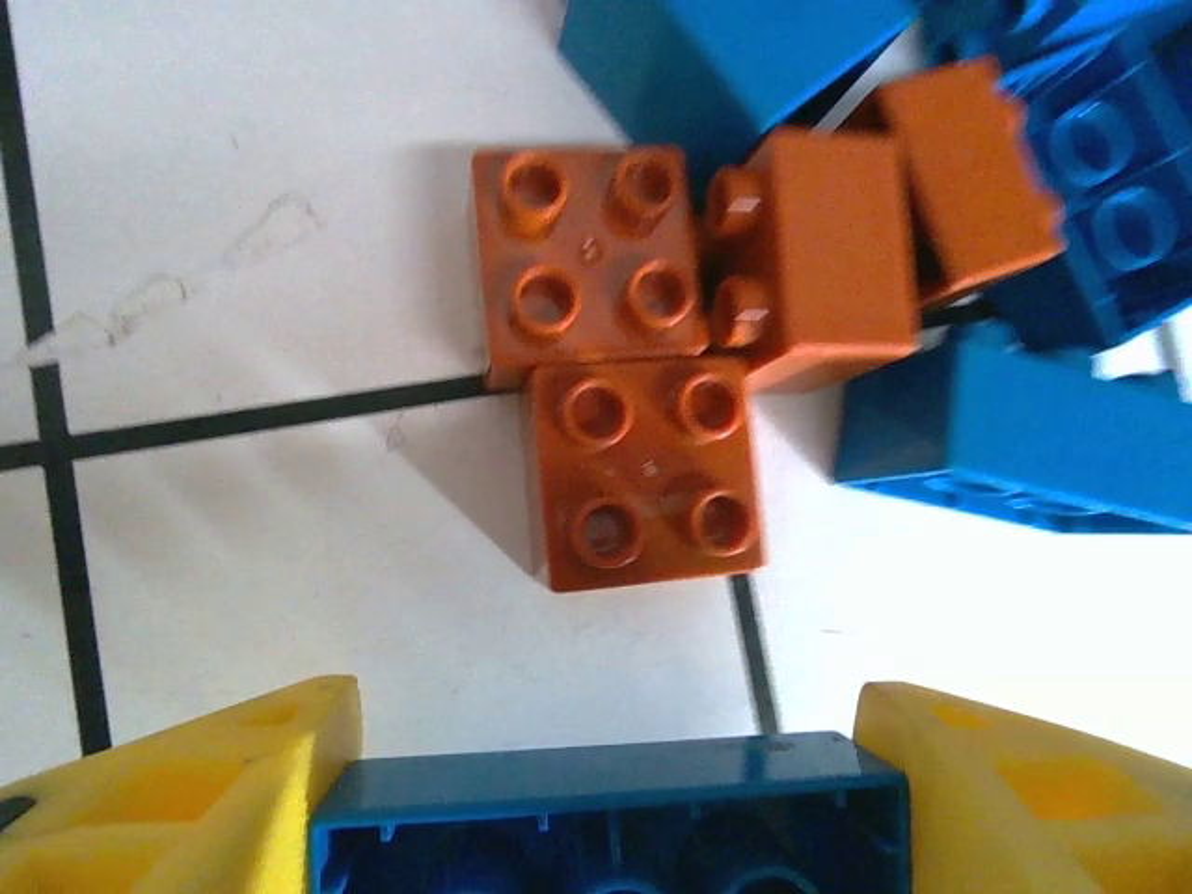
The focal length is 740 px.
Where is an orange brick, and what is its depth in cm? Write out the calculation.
Position in the image: (809, 224)
Opposite edges: (715, 264), (912, 252)
Size in the image = √((912 − 715)² + (264 − 252)²) = 197 px
Real size ≈ 2.7 cm
Distance = focal length × real size / size in the image = 740 × 2.7 / 197 = 10.1 cm
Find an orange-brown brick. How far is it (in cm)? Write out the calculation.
Position in the image: (988, 222)
Opposite edges: (917, 75), (1002, 276)
Size in the image = √((1002 − 917)² + (276 − 75)²) = 218 px
Real size ≈ 3.1 cm
Distance = focal length × real size / size in the image = 740 × 3.1 / 218 = 10.5 cm
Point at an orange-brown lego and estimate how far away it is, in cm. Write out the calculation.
Position in the image: (585, 231)
Opposite edges: (481, 270), (694, 255)
Size in the image = √((694 − 481)² + (270 − 255)²) = 214 px
Real size ≈ 3.1 cm
Distance = focal length × real size / size in the image = 740 × 3.1 / 214 = 10.7 cm
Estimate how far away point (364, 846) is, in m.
0.077
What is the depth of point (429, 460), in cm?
11.7
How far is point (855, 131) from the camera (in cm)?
10.9
